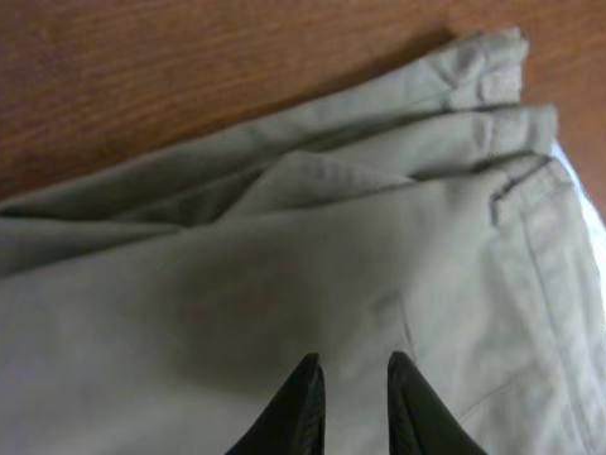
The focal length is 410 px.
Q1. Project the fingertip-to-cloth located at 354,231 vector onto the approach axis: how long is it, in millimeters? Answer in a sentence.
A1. The axial distance from the jaws to the cloth located at 354,231 is 62 millimeters.

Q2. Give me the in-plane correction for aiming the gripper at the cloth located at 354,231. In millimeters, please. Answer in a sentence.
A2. Getting the TCP in line with the cloth located at 354,231 takes 2 millimeters left and 6 millimeters up.

